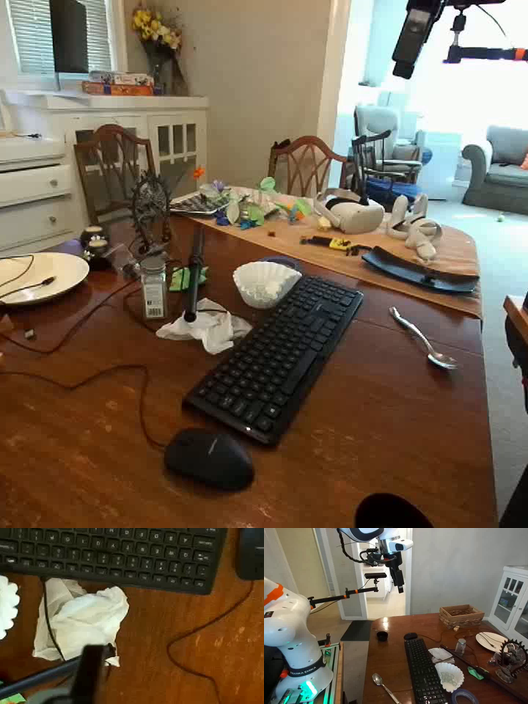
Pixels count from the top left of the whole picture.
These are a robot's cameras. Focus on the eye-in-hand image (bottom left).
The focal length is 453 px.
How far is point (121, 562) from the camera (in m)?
0.584
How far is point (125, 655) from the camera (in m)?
0.692
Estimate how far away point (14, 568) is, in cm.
57.3
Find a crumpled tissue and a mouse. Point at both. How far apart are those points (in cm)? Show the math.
Crumpled tissue: pixel (86, 619), depth ≈ 62.4 cm
Mouse: pixel (259, 540), depth ≈ 58.9 cm
Gap across the image ≈ 25.1 cm
Depth gap = 62.4 - 58.9 = 3.5 cm
Total distance = sqrt(gap across the image^2 + depth gap^2) = sqrt(25.1^2 + 3.5^2) = 25.3 cm
